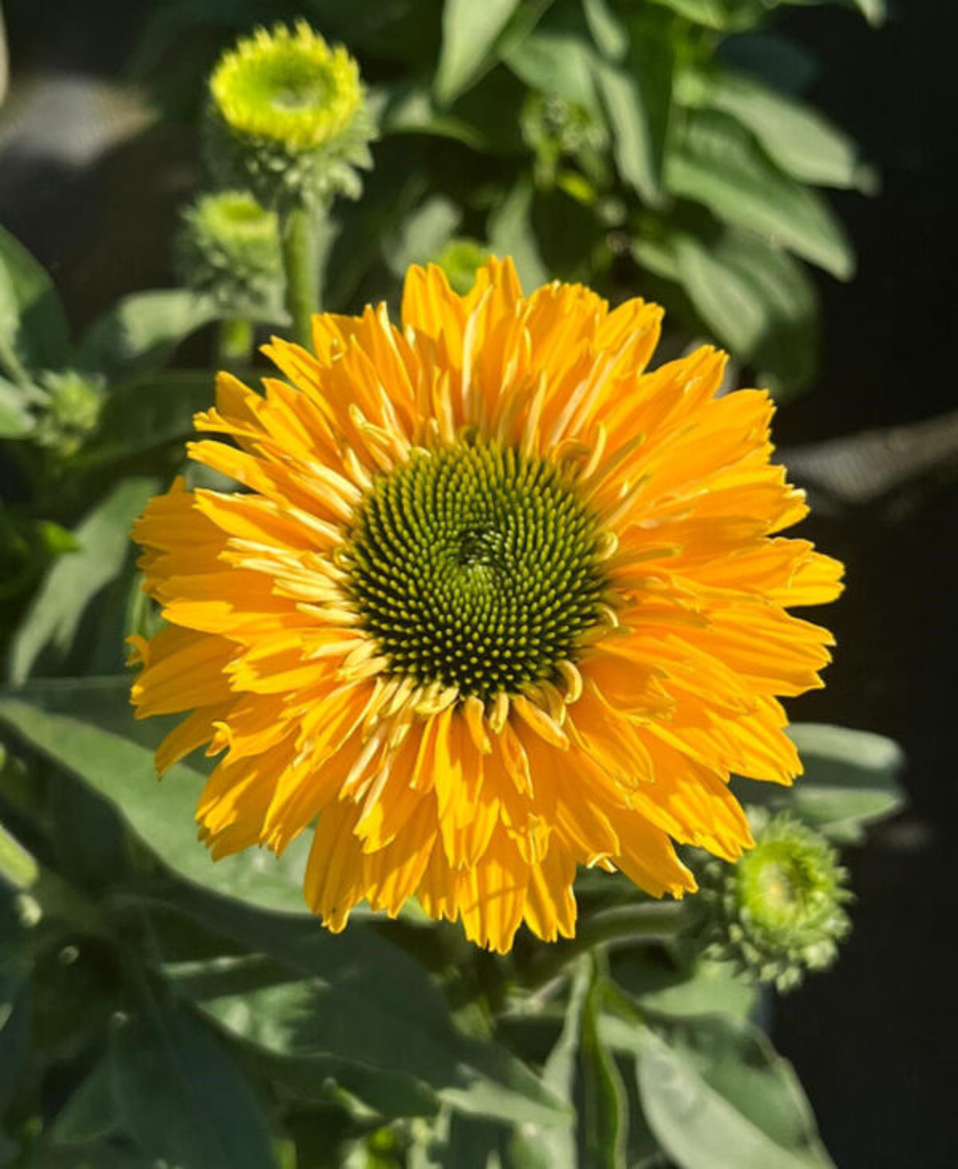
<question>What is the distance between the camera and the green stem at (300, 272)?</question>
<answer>about 0.272 metres</answer>
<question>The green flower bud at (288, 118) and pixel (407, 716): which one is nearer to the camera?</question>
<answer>pixel (407, 716)</answer>
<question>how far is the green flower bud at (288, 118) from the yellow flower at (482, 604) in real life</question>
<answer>about 0.074 metres</answer>
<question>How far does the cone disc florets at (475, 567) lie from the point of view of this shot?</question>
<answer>about 0.235 metres</answer>
